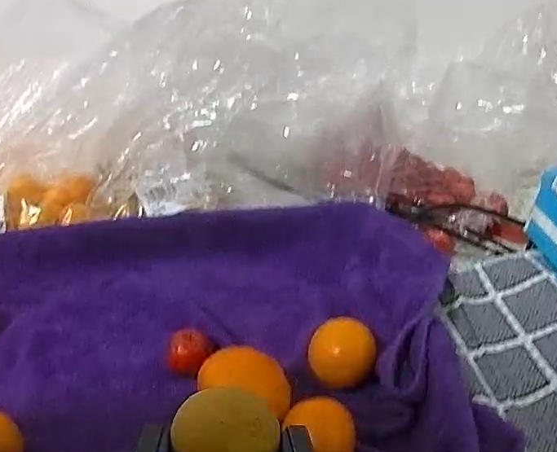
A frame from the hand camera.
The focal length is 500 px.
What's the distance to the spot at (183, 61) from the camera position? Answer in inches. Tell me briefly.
I'd say 13.6 in.
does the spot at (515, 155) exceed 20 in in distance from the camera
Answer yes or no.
No
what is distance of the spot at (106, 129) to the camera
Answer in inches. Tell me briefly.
The depth is 14.9 in.
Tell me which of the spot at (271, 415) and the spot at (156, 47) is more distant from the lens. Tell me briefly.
I think the spot at (156, 47).
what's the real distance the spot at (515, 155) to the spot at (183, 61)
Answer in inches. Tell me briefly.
Close to 11.2 in.
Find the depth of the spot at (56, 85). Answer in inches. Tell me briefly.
Roughly 14.6 in from the viewpoint.
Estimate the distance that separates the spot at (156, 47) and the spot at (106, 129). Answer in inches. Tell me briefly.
About 3.0 in, straight-line.
